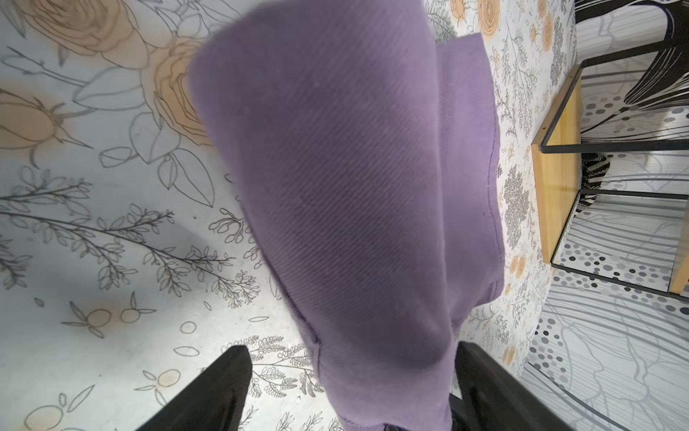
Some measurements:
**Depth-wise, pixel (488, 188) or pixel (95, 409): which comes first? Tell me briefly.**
Pixel (95, 409), it seems.

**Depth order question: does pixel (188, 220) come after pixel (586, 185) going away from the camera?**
No.

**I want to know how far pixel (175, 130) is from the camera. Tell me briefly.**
9.8 cm, roughly.

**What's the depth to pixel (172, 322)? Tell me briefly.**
10.9 cm from the camera.

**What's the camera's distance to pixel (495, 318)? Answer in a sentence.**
The depth is 39.0 cm.

